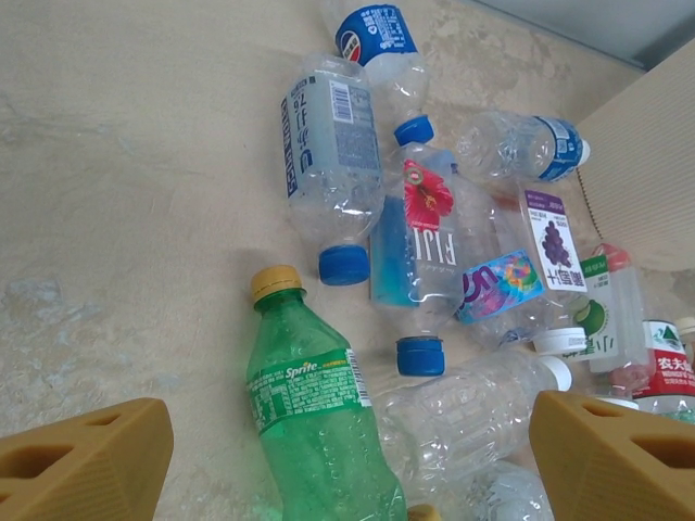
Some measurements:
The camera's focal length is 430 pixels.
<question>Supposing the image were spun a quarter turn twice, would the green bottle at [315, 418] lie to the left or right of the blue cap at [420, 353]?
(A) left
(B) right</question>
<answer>(B)</answer>
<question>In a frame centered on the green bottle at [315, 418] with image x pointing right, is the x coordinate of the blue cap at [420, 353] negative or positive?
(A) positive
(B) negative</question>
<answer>(A)</answer>
